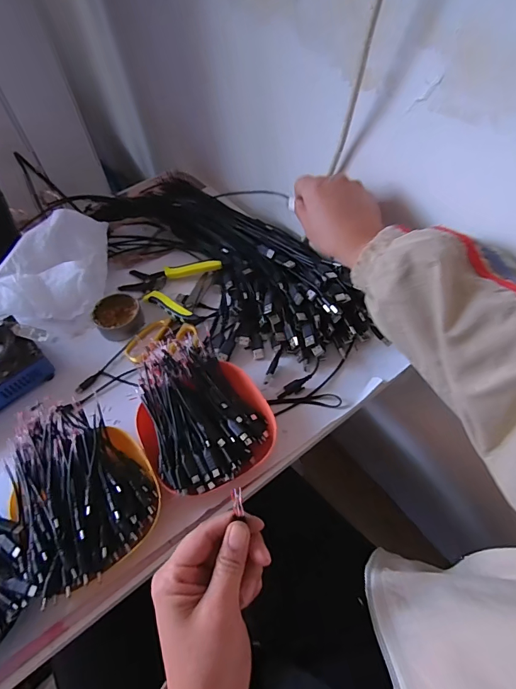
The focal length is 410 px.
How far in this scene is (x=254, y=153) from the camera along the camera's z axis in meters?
0.615

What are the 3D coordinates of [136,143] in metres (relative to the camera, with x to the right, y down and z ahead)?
(-0.286, -0.475, 0.965)

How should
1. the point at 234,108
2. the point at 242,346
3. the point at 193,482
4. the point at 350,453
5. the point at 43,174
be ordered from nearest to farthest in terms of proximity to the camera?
the point at 193,482 → the point at 242,346 → the point at 234,108 → the point at 43,174 → the point at 350,453

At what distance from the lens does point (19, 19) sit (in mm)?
580

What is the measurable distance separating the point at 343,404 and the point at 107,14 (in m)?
0.786

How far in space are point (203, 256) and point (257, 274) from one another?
10.5 centimetres

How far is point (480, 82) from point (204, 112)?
0.477m

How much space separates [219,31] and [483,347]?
50.0 centimetres

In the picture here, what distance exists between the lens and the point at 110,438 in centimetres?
44.2

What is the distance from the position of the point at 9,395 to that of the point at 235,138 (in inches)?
19.20

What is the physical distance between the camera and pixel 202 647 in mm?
254

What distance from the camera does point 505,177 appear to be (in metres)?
0.327

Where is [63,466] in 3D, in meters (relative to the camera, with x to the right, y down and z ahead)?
(-0.192, 0.120, 0.404)

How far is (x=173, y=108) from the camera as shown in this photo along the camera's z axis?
2.410 feet

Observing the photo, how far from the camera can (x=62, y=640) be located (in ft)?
1.210

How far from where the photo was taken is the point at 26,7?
592mm

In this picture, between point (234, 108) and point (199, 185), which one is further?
point (199, 185)

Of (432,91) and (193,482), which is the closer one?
(432,91)

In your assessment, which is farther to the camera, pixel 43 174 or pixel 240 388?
pixel 43 174

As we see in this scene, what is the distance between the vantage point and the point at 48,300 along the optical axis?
0.561 metres

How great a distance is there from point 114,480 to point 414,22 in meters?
0.471

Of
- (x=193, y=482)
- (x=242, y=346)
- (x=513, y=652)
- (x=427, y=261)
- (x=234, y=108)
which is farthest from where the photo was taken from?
(x=234, y=108)

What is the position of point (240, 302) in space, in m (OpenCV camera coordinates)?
(-0.023, -0.055, 0.537)
